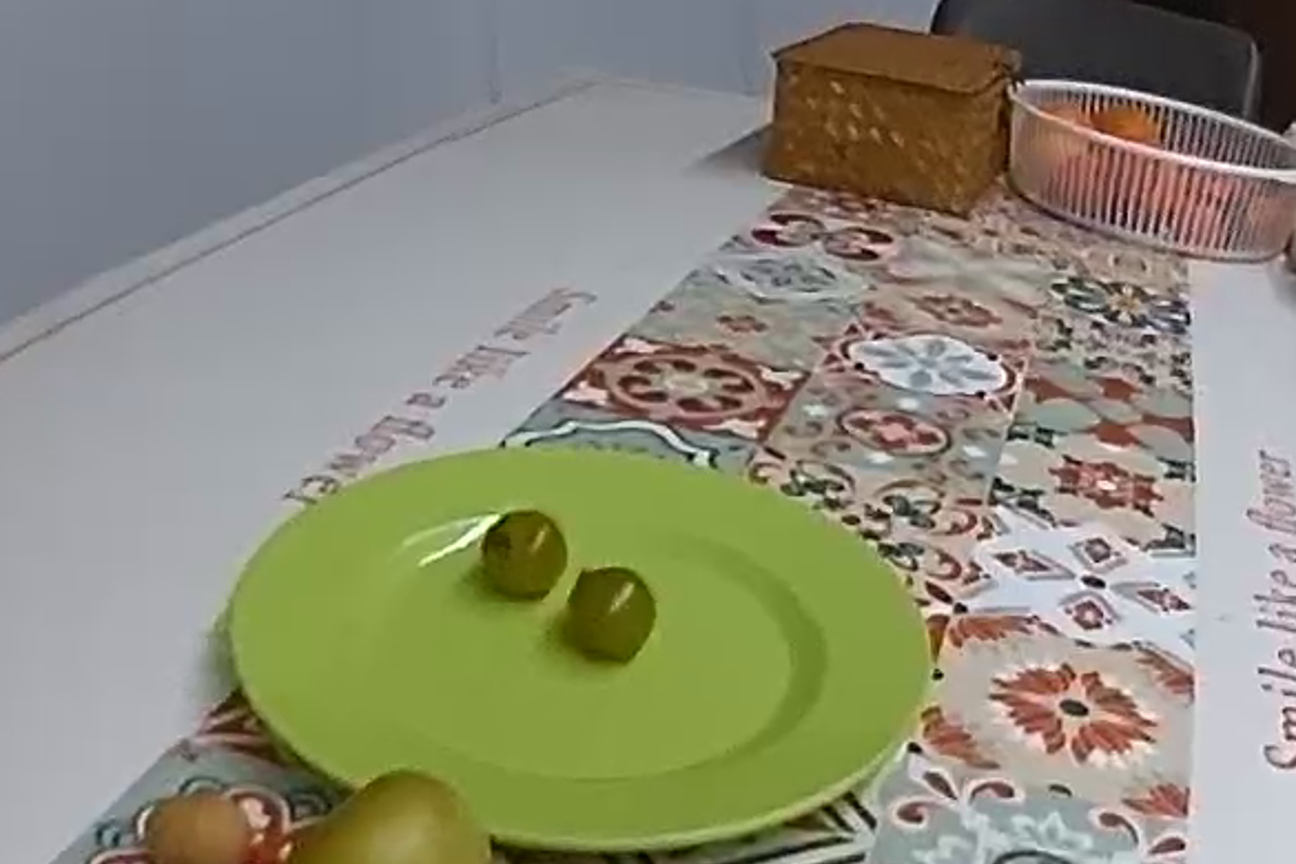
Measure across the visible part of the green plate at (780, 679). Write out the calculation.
Actual size: about 21.7 cm
Opposite edges: (228, 636), (929, 664)
Size in the image = sqrt((929 - 228)^2 + (664 - 636)^2) = 702 px
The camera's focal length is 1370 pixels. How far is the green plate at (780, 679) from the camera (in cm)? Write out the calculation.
Depth = focal length * actual size / size in the image = 1370 * 21.7 / 702 = 42.3 cm
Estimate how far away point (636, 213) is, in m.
0.879
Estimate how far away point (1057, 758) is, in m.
0.408
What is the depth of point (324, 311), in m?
0.705
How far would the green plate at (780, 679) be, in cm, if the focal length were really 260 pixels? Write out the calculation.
Depth = focal length * actual size / size in the image = 260 * 21.7 / 702 = 8.0 cm
